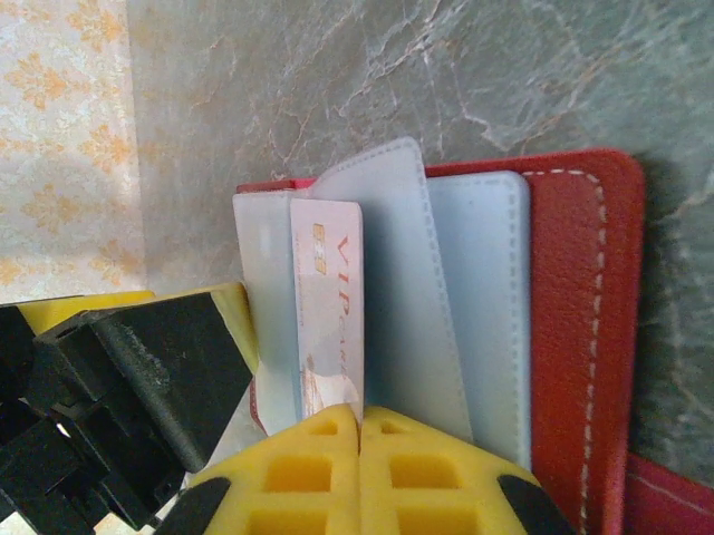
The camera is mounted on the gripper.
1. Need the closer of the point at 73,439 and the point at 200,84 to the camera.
The point at 73,439.
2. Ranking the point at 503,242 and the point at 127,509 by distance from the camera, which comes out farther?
The point at 127,509.
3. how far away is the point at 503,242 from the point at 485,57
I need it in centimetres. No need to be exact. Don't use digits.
Three centimetres.
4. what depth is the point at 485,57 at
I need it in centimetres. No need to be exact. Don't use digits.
Seven centimetres.
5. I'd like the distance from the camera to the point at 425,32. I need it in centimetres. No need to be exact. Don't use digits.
Nine centimetres.
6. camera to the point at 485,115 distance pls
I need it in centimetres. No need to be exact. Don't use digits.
Eight centimetres.
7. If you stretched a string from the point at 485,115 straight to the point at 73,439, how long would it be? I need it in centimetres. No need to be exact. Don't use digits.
Fourteen centimetres.
